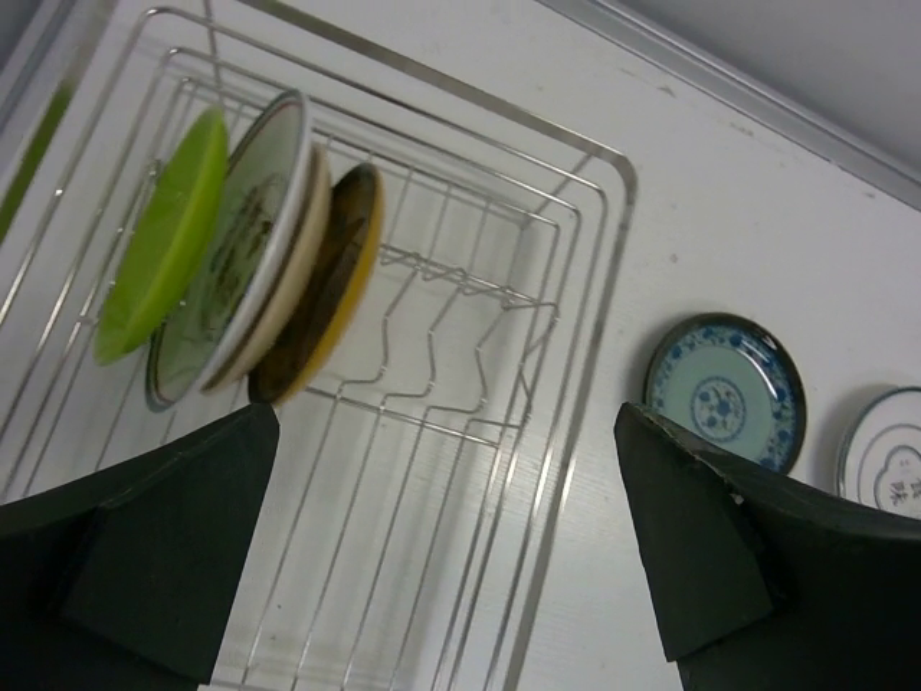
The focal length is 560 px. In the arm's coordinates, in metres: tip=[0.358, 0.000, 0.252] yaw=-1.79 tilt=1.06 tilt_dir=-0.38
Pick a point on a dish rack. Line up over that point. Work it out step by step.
Dish rack: pixel (395, 575)
Going straight down, the gripper lands at: (355, 420)
Offset right in the image ≈ 0.027 m
Offset up in the image ≈ -0.105 m
Image right, in the arm's axes = (cos(yaw), sin(yaw)) = (cos(-1.79), sin(-1.79)) = (-0.217, -0.976)
Image up, in the arm's axes = (-sin(yaw), cos(yaw)) = (0.976, -0.217)
Move = offset right * image right + offset up * image up = 0.027 * (-0.217, -0.976) + (-0.105) * (0.976, -0.217) = (-0.108, -0.004) m
Target = tip + move = (0.358, 0.000) + (-0.108, -0.004) = (0.250, -0.004) m
Length of the move = sqrt((-0.108)^2 + (-0.004)^2) = 0.108 m
Lined up to begin with (within 0.02 m)? 0.108 >= 0.02, so no
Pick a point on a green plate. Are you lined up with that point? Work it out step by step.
Green plate: pixel (177, 223)
Going straight down, the gripper lands at: (355, 420)
Offset right in the image ≈ -0.092 m
Offset up in the image ≈ 0.086 m
Image right, in the arm's axes = (cos(yaw), sin(yaw)) = (cos(-1.79), sin(-1.79)) = (-0.217, -0.976)
Image up, in the arm's axes = (-sin(yaw), cos(yaw)) = (0.976, -0.217)
Move = offset right * image right + offset up * image up = -0.092 * (-0.217, -0.976) + 0.086 * (0.976, -0.217) = (0.104, 0.071) m
Target = tip + move = (0.358, 0.000) + (0.104, 0.071) = (0.462, 0.071) m
Length of the move = sqrt(0.104^2 + 0.071^2) = 0.126 m
Lined up (within 0.02 m)? 0.126 >= 0.02, so no
